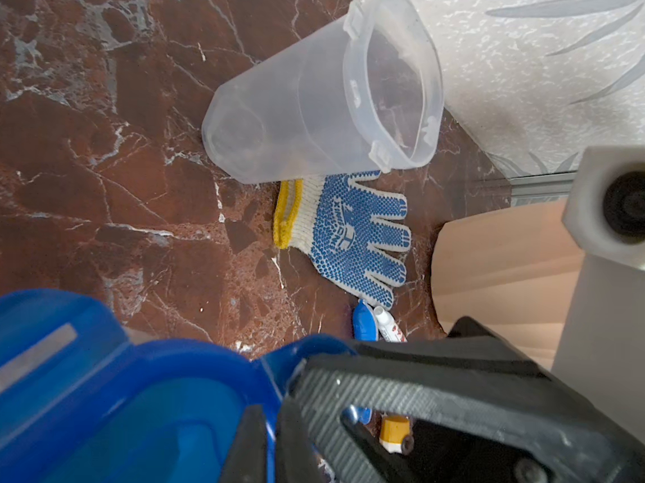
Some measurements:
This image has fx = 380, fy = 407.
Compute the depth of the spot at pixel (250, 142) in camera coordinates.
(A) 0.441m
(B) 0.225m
(B) 0.225m
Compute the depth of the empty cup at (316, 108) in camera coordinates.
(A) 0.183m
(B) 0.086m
(A) 0.183m
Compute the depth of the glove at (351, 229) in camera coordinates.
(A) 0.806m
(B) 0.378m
(B) 0.378m
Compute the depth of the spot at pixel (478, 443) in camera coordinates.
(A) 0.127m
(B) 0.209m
(A) 0.127m
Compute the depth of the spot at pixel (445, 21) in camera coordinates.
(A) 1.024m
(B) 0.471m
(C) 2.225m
(B) 0.471m
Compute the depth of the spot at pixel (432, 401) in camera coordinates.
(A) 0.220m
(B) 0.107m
(B) 0.107m
